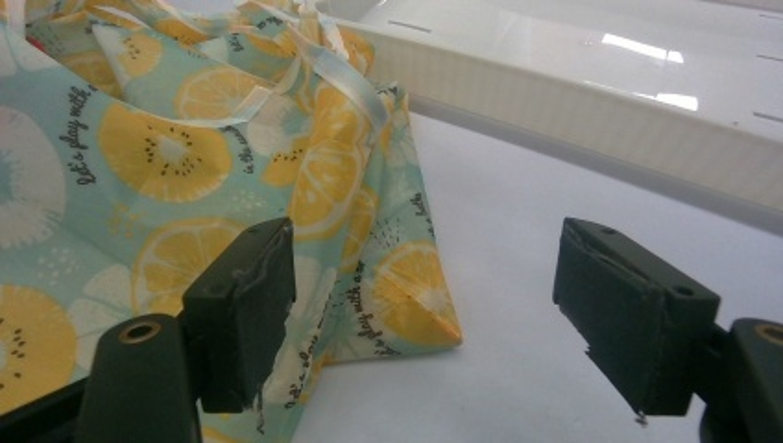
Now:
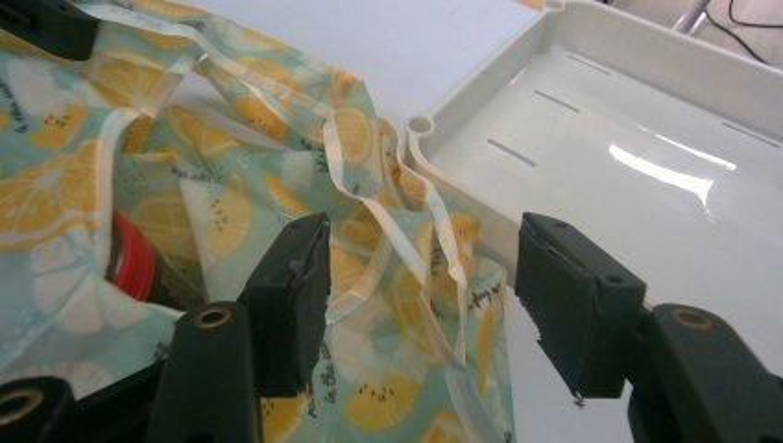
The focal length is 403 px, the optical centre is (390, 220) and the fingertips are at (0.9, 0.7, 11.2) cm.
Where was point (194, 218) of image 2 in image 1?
[108, 50]
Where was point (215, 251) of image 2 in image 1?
[130, 73]
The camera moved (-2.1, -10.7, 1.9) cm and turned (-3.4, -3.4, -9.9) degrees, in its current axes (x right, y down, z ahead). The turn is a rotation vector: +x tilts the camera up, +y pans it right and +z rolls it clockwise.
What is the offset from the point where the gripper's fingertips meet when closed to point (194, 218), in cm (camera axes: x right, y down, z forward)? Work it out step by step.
In image 1: (108, 50)
Lens distortion: small
With the camera's turn undone = (108, 50) rotated by (3.4, 3.4, 9.9) degrees = (169, -16)
Disparity in y = -16 - 218 = -234 px
Pixels from centre = -16 - 220 = -236 px
Depth = (focal length * move down - pixels from centre * move ahead) / disparity = (403 * (-10.7) - (-236) * 1.9) / (-234) = (-4312.1 - (-448.4)) / (-234) = -3863.7 / (-234) = 16.5 cm
Right of the camera = (x - centre x) * depth / focal length = (194 - 390) * 16.5 / 403 = -8.0 cm
Down from the camera = (y - centre y) * depth / focal length = (218 - 220) * 16.5 / 403 = -0.1 cm
From the fingertips = (right, down, depth) - fingertips = (-8.0, -0.1, 16.5) - (0.9, 0.7, 11.2) = (-8.9, -0.8, 5.3) cm
If I closed now, would that point be between the fingertips? no
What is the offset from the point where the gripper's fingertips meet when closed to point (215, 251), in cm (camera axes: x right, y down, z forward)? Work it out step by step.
In image 1: (130, 73)
Lens distortion: small
With the camera's turn undone = (130, 73) rotated by (3.4, 3.4, 9.9) degrees = (187, 10)
Disparity in y = 10 - 251 = -241 px
Pixels from centre = 10 - 220 = -210 px
Depth = (focal length * move down - pixels from centre * move ahead) / disparity = (403 * (-10.7) - (-210) * 1.9) / (-241) = (-4312.1 - (-399)) / (-241) = -3913.1 / (-241) = 16.2 cm
Right of the camera = (x - centre x) * depth / focal length = (215 - 390) * 16.2 / 403 = -7.0 cm
Down from the camera = (y - centre y) * depth / focal length = (251 - 220) * 16.2 / 403 = 1.2 cm
From the fingertips = (right, down, depth) - fingertips = (-7.0, 1.2, 16.2) - (0.9, 0.7, 11.2) = (-7.9, 0.5, 5.0) cm
If I closed now, would that point be between the fingertips? no
